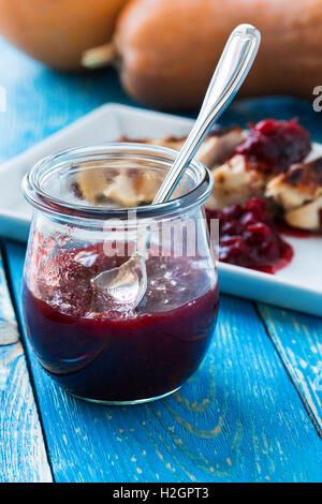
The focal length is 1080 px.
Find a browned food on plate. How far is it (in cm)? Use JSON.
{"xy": [152, 180], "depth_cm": 42.6}
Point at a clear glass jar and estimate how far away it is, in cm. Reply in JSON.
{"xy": [104, 245], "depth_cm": 40.2}
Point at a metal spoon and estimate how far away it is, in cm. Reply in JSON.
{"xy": [210, 110], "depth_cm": 41.2}
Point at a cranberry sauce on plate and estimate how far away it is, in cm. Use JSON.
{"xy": [250, 237], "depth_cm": 52.5}
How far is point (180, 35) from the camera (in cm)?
69.7
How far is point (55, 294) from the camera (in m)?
0.391
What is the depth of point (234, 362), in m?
0.445
